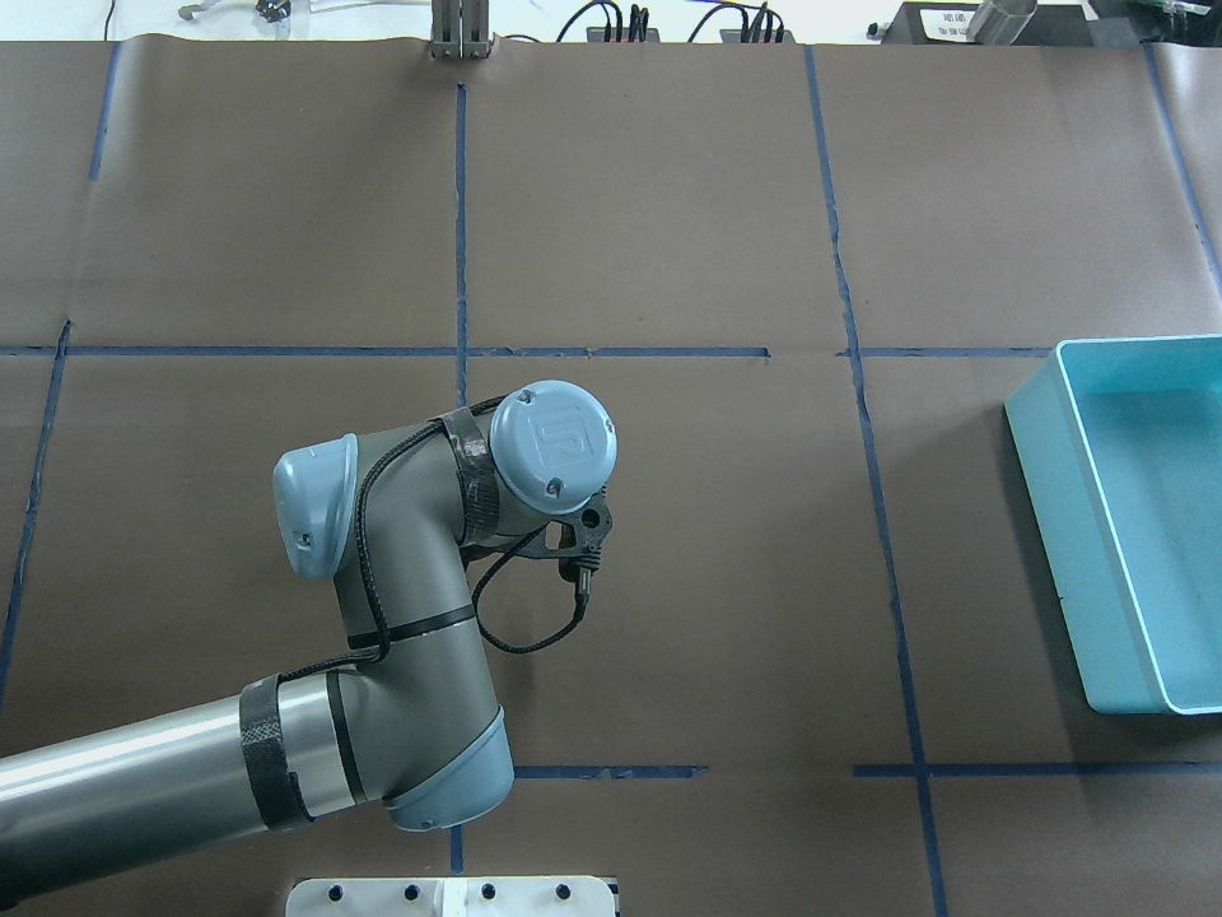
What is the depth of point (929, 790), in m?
0.76
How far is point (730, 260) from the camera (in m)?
0.94
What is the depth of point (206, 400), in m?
0.88
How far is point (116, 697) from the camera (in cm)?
77.7
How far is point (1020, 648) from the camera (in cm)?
79.4
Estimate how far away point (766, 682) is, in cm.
78.9
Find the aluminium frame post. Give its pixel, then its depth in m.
(458, 28), 0.991 m
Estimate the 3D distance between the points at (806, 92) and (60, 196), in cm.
84.2
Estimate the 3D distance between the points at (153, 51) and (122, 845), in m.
0.89
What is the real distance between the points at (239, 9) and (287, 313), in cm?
55.8
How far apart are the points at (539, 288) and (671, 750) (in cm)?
47.0
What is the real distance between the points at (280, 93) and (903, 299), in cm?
72.1
